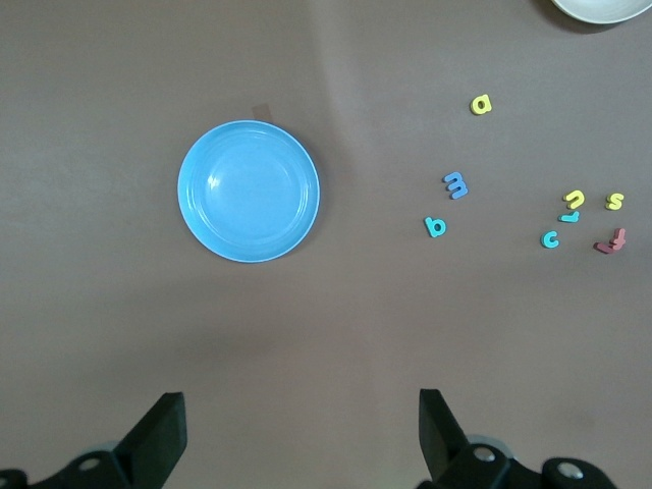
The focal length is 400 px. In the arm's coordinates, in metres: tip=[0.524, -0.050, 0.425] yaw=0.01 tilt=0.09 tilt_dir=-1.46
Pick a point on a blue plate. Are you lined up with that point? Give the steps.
Blue plate: at (248, 188)
Where the gripper would land: (319, 240)
Error right in the picture ≈ -0.101 m
Error up in the picture ≈ 0.079 m
Picture right, in the arm's axes = (cos(yaw), sin(yaw)) = (cos(0.01), sin(0.01)) = (1.000, 0.010)
Picture up, in the arm's axes = (-sin(yaw), cos(yaw)) = (-0.010, 1.000)
Move = error right × picture right + error up × picture up = -0.101 × (1.000, 0.010) + 0.079 × (-0.010, 1.000) = (-0.102, 0.078) m
Target = tip + move = (0.524, -0.050) + (-0.102, 0.078) = (0.422, 0.028) m
Length of the move = √((-0.102)² + 0.078²) = 0.128 m
Lined up (within 0.02 m)? 0.128 ≥ 0.02, so no
